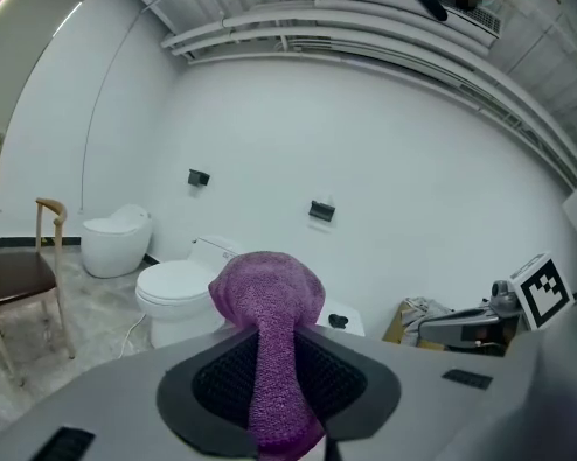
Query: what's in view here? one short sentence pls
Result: A purple cloth held in a black gripper, toilets, a wooden chair, two dark wall fixtures, a black-and-white marker and ceiling pipes.
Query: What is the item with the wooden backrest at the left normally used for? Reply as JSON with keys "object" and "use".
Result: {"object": "chair", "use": "sitting on"}
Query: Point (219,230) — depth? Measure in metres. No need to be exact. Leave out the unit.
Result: 1.4
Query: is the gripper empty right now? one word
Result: No
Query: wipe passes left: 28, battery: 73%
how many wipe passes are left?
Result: 28 passes
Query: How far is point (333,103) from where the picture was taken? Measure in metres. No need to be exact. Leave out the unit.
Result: 1.3
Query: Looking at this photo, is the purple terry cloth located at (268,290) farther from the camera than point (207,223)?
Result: No
